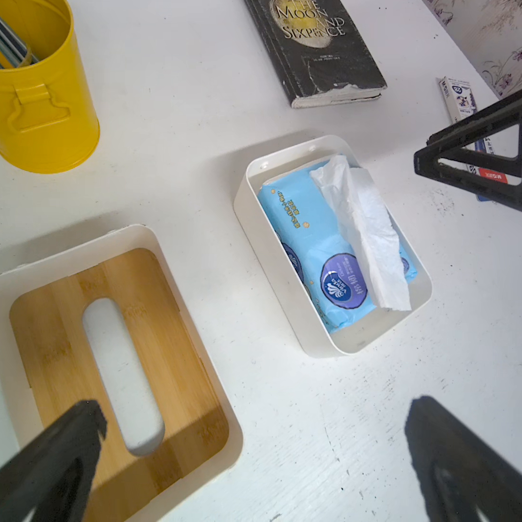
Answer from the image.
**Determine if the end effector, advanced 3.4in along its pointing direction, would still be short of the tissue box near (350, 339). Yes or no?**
yes

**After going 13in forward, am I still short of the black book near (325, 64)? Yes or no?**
yes

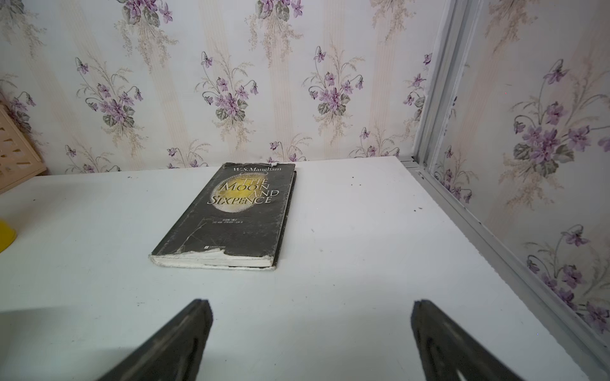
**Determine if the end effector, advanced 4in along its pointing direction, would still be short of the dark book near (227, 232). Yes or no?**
yes

